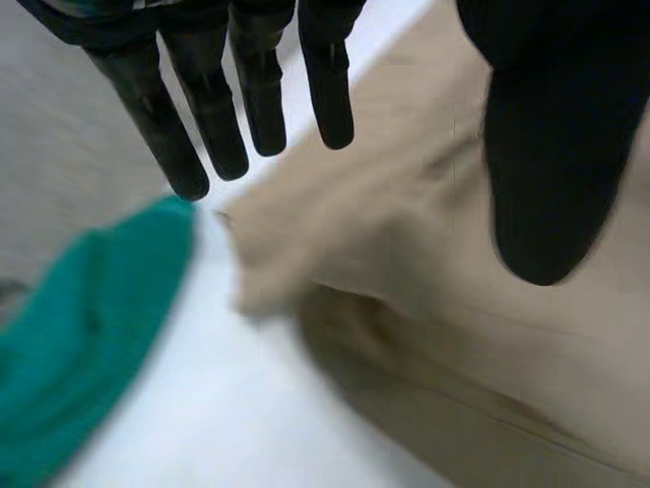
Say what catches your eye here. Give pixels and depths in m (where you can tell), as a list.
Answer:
- tan cloth (437,264)
- green cloth (92,316): 0.341 m

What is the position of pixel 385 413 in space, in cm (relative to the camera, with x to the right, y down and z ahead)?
(3.1, 8.6, 20.5)

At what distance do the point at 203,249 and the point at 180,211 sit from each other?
0.057 meters

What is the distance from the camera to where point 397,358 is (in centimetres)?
22.1

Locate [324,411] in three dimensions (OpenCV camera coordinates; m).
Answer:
(-0.001, 0.092, 0.224)

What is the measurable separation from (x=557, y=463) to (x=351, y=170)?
265 millimetres

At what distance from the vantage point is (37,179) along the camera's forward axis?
632mm

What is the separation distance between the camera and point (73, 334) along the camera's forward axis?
13.16 inches

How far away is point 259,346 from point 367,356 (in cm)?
9.1

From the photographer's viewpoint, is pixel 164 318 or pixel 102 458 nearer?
pixel 102 458

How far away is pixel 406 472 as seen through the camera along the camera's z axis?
180mm

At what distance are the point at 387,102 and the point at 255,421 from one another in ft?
1.072

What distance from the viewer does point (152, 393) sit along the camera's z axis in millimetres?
325

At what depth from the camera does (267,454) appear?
8.92 inches

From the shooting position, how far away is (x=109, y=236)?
39.8cm

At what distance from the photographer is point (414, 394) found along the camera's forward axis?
20.3 cm

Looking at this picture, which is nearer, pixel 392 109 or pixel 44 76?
pixel 392 109

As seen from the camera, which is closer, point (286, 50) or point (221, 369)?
point (221, 369)
